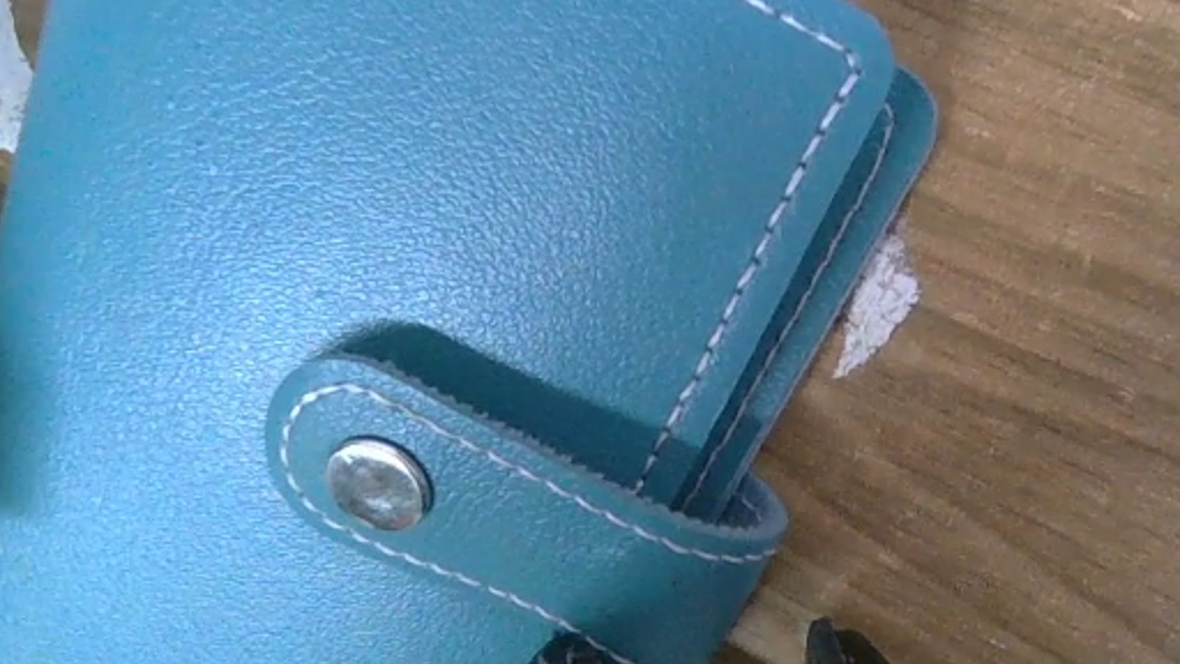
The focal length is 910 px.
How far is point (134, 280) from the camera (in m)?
0.08
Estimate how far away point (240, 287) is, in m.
0.08
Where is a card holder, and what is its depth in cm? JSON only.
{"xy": [436, 155], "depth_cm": 7.5}
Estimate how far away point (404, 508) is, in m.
0.08
